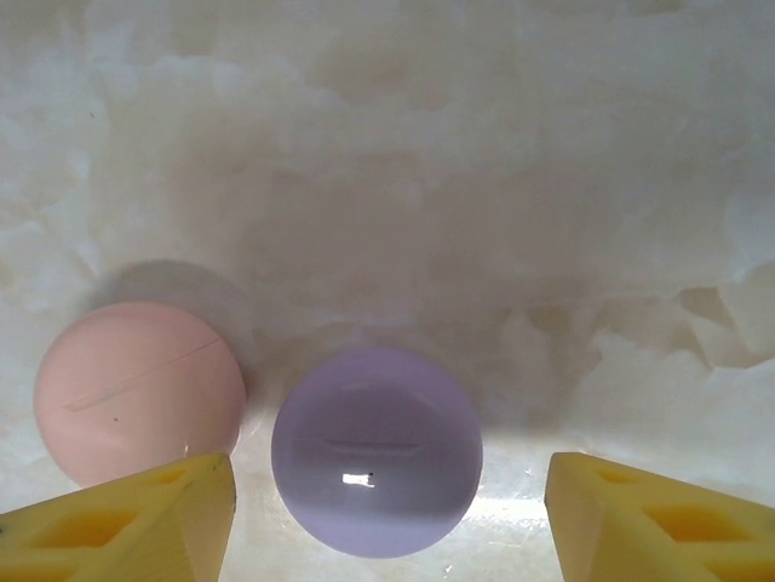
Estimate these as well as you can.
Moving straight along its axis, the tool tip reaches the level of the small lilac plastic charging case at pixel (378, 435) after 1.0cm.
